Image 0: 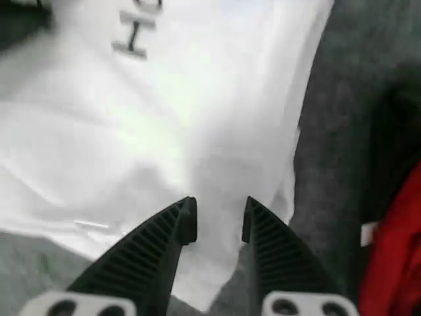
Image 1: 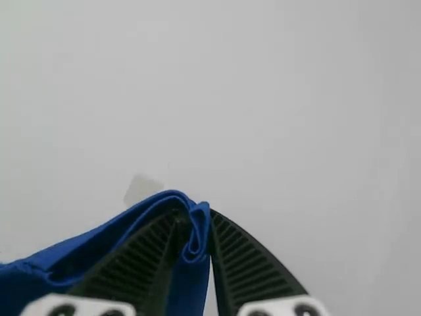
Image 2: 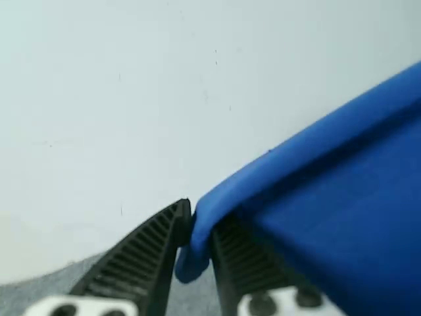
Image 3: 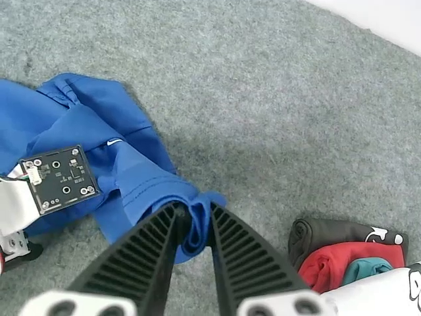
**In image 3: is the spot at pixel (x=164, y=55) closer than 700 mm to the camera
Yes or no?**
Yes.

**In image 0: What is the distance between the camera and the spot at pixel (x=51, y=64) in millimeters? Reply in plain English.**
I'd estimate 151 mm.

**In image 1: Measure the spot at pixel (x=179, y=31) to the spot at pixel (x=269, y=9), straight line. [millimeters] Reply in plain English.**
Around 133 mm, point to point.

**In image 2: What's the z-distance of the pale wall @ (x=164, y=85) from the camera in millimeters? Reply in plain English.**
It's 330 mm away.

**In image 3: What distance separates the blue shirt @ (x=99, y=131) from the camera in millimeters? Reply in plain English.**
Approximately 255 mm.

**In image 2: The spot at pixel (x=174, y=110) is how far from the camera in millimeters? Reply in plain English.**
The camera is 344 mm from the spot at pixel (x=174, y=110).

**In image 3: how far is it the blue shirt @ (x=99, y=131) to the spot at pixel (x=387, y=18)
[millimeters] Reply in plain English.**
About 370 mm.

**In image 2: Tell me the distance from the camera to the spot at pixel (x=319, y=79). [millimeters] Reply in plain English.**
About 342 mm.

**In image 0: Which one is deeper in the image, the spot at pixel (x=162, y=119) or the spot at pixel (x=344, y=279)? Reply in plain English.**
the spot at pixel (x=344, y=279)

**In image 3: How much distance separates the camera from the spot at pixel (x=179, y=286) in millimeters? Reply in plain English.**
I'd estimate 307 mm.

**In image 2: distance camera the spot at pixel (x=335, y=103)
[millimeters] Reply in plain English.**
Its depth is about 357 mm.

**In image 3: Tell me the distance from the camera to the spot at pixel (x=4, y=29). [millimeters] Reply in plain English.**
The spot at pixel (x=4, y=29) sits about 311 mm away.

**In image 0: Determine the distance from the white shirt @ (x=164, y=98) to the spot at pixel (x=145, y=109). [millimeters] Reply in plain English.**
~12 mm

